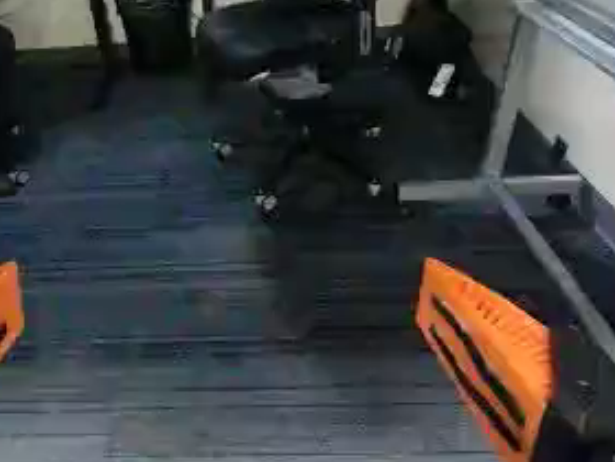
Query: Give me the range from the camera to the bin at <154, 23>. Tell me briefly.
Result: Roughly 2.32 metres from the viewpoint.
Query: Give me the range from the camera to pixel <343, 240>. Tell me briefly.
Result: Roughly 1.62 metres from the viewpoint.
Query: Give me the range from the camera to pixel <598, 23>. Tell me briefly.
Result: Roughly 1.13 metres from the viewpoint.
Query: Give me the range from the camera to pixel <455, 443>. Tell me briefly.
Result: Roughly 1.19 metres from the viewpoint.
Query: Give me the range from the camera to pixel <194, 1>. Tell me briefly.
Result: Roughly 2.51 metres from the viewpoint.
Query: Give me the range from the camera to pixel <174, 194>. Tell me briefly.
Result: Roughly 1.77 metres from the viewpoint.
